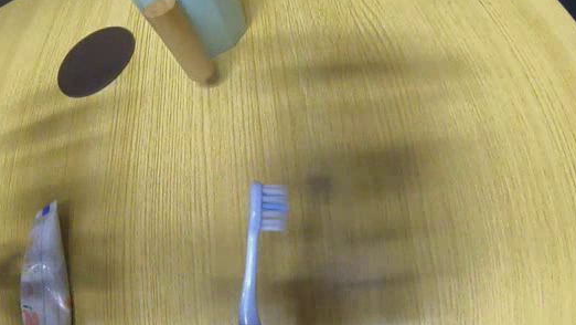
Depth-wise, the dark round coaster at <96, 61> or the toothpaste at <46, 292>: which comes first?
=> toothpaste
Which is further into the scene, the spot at <480, 98> or the spot at <243, 3>?
=> spot at <243, 3>
Camera distance of the spot at <512, 70>? Report lengths in inches. Number only.
=> 9.3
Depth reading at the spot at <299, 262>? Report lengths in inches. Number only.
=> 8.0
Say the depth of the spot at <22, 220>. Report lengths in inches. Number only.
=> 9.5
How far is the spot at <369, 158> from me, looking through this camera? Report lengths in inches. Number only.
=> 8.7
From the viewpoint of this shot, is the spot at <287, 307> under 3 inches away? True or false?
=> false
